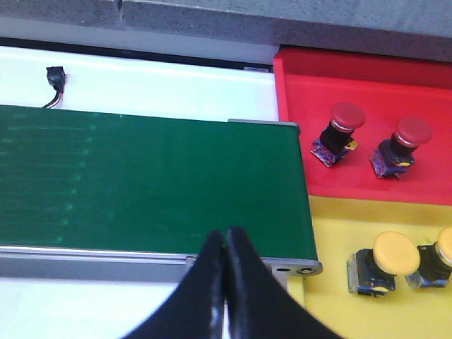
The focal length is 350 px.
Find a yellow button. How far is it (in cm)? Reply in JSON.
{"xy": [396, 254], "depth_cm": 28.7}
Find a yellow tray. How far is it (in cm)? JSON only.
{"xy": [347, 224], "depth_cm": 38.6}
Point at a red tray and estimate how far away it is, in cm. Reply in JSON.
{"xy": [393, 88], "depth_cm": 53.1}
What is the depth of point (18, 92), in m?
0.46
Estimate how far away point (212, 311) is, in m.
0.07
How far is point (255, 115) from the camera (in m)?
0.48
